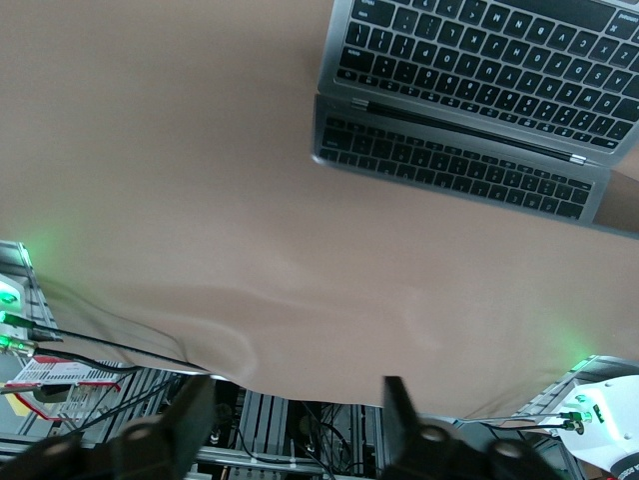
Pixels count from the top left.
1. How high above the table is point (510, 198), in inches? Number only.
1.4
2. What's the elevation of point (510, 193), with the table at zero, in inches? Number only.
1.3
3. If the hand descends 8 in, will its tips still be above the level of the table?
yes
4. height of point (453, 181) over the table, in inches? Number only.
1.4
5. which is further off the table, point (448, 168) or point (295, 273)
point (448, 168)
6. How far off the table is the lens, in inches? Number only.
13.7
